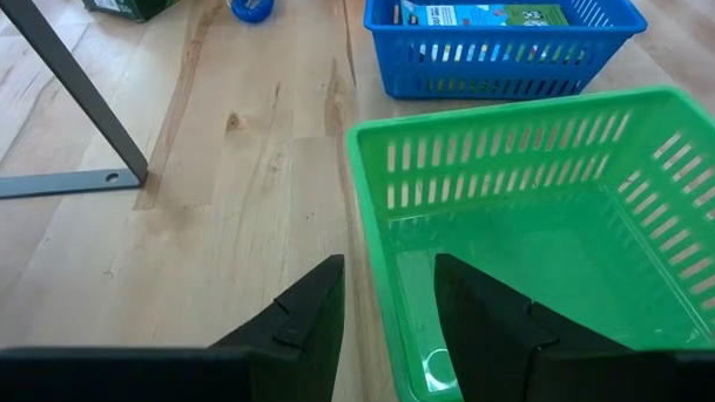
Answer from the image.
### Could you figure out which of point (292, 335) and point (55, 302) is farther away?
point (55, 302)

### Give the depth of point (228, 25) relative to the camera. [inches]
12.6

### I need to know: is point (180, 234) over 3.3 inches from the camera?
yes

### How far off is point (308, 257) from whoever took this picture? [inches]
7.2

### What distance is point (629, 9) from the camera at? [inches]
8.0

